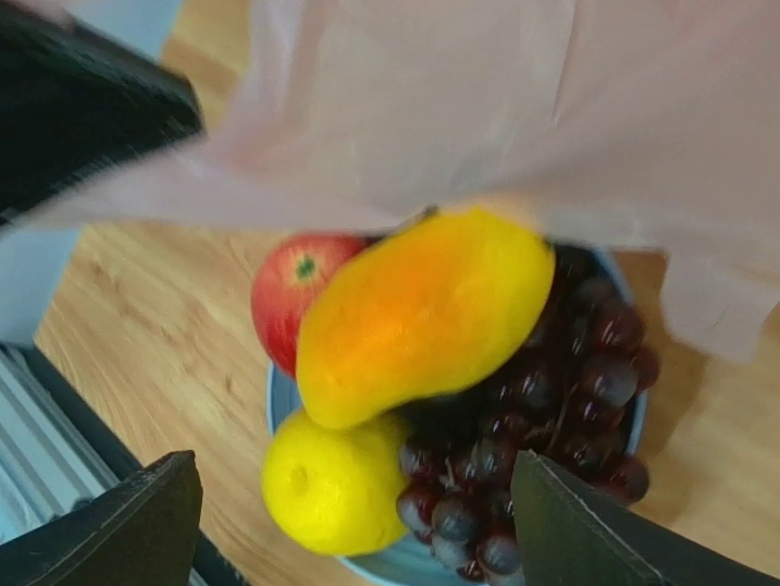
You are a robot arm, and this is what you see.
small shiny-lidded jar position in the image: no small shiny-lidded jar in this image
